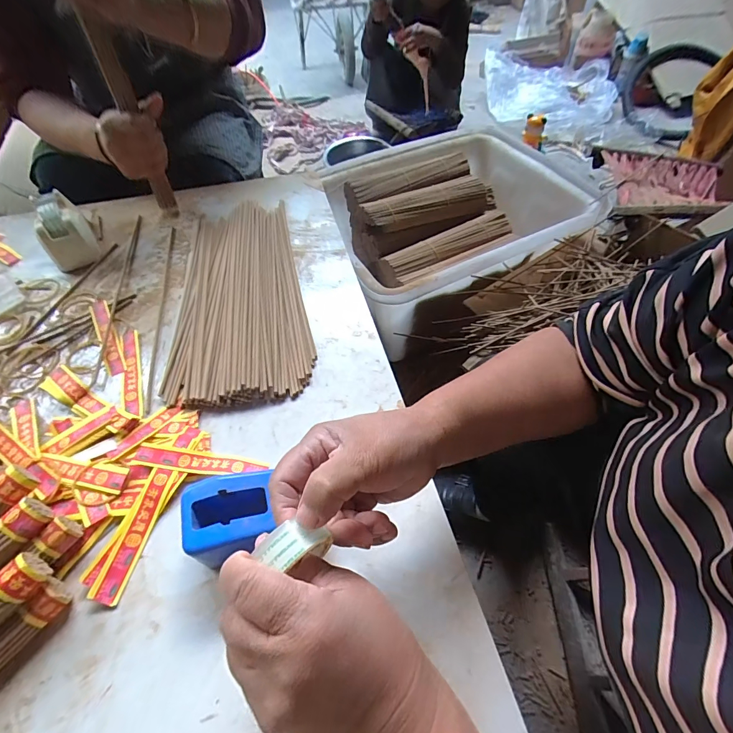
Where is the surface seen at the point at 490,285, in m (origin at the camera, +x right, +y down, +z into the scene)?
(0.241, -0.159, 0.738)

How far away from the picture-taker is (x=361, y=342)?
42.9 cm

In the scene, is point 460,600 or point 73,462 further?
point 73,462

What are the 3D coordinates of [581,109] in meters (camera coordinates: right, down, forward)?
(0.900, -1.075, 1.583)

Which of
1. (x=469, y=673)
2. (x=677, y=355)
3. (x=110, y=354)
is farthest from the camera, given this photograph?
(x=110, y=354)

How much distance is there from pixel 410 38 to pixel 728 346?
55.89 inches

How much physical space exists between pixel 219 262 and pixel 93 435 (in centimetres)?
25.8

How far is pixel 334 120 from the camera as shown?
167.9 cm

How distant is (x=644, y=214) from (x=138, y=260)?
93.4 cm

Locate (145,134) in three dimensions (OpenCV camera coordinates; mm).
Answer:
(-287, -301, 490)

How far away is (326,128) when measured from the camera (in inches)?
64.03

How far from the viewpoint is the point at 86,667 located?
0.870 ft

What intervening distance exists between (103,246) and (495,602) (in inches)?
33.07

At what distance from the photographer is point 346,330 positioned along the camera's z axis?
440mm

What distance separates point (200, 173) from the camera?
692mm

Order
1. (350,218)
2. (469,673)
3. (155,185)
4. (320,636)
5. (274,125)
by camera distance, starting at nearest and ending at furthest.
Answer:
(320,636) < (469,673) < (155,185) < (350,218) < (274,125)

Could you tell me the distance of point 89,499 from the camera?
324 millimetres

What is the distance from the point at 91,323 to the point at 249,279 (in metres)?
0.192

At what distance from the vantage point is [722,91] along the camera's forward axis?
1.093 m

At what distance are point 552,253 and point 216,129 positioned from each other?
0.699 meters

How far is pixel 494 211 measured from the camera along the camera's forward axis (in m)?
0.889

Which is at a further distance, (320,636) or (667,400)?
(667,400)

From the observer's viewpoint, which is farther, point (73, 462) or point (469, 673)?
point (73, 462)
